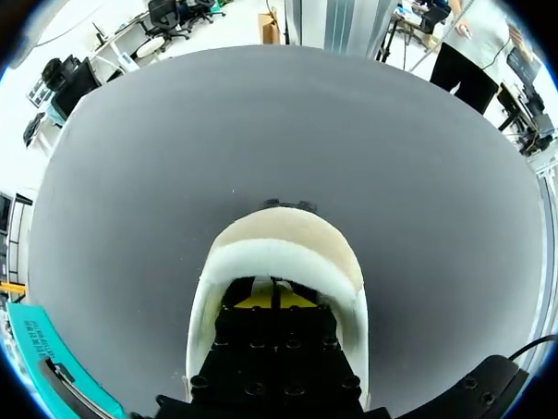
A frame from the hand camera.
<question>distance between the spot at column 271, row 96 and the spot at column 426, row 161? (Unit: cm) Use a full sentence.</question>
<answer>A string stretched from the spot at column 271, row 96 to the spot at column 426, row 161 would measure 20.7 cm.</answer>
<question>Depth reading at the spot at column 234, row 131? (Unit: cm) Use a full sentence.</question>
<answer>From the lens, the spot at column 234, row 131 is about 20.1 cm away.</answer>
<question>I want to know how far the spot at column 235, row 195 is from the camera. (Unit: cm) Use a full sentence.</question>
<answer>The distance between the camera and the spot at column 235, row 195 comes out to 17.9 cm.</answer>
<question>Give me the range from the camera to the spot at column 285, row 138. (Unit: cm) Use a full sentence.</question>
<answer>Measured from the camera, the spot at column 285, row 138 is 19.4 cm away.</answer>
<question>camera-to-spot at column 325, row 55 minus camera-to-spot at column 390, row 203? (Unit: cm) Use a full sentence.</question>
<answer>Along the viewing axis, the spot at column 325, row 55 lies beyond the spot at column 390, row 203 by 7.6 cm.</answer>
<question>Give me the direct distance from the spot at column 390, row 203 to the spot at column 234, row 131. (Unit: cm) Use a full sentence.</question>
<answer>distance from the spot at column 390, row 203 to the spot at column 234, row 131 is roughly 18.0 cm</answer>
